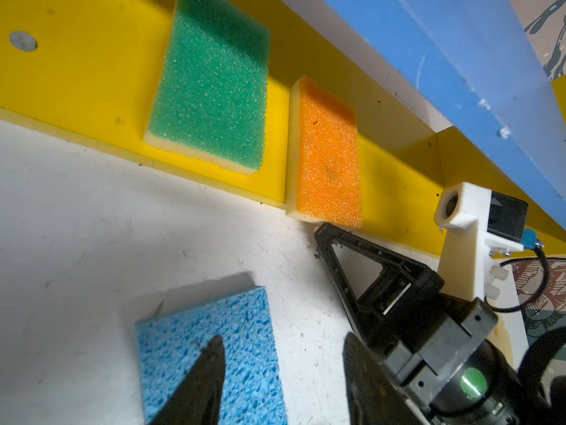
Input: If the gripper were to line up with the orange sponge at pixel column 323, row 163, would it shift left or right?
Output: Relative to the end effector, the orange sponge at pixel column 323, row 163 falls on the right.
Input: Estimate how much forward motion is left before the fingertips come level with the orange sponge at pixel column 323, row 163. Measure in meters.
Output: In the pointing direction, the distance still to close between the jaws and the orange sponge at pixel column 323, row 163 is 0.128 m.
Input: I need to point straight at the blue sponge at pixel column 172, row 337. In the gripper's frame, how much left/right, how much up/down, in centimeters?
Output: The sideways and vertical offset from the gripper's axis to the blue sponge at pixel column 172, row 337 is 5.7 cm left and 2.5 cm down.
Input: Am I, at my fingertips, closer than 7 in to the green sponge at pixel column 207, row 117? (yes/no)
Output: yes
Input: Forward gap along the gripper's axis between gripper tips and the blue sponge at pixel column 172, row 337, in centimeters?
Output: Along where the gripper points, the separation between its tips and the blue sponge at pixel column 172, row 337 is 2.3 cm.
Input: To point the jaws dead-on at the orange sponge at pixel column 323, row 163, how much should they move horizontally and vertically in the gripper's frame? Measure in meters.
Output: To center the orange sponge at pixel column 323, row 163 on the tool axis, the gripper moves 0.035 m right and 0.030 m up.
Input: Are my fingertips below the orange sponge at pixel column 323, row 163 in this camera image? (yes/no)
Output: Yes.
